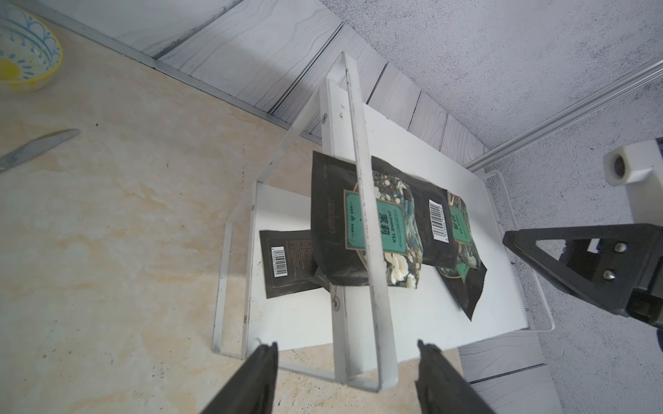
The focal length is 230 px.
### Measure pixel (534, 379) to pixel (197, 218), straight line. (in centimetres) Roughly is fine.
Close to 91cm.

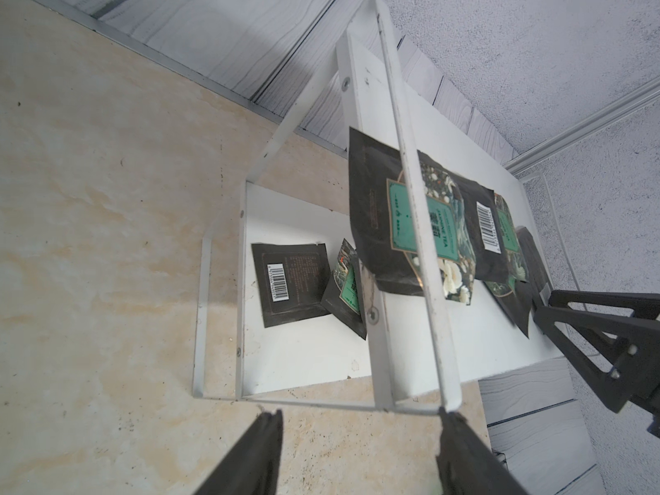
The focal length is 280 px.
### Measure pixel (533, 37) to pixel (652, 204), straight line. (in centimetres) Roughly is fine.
Close to 43cm.

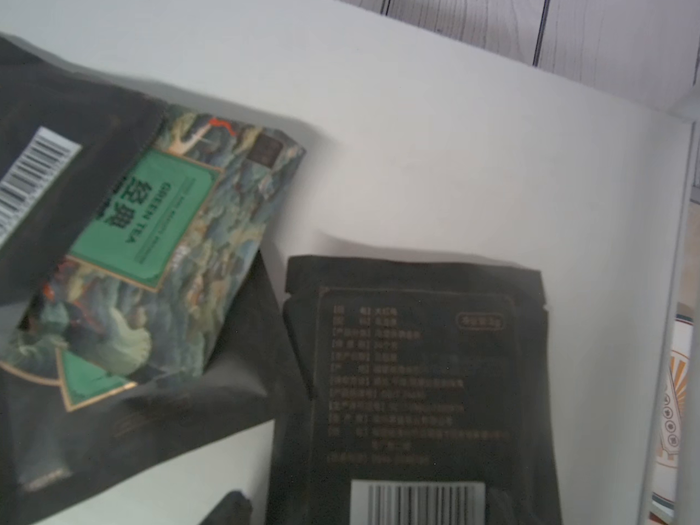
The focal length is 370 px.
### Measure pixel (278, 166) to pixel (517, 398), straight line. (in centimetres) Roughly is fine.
Close to 9cm.

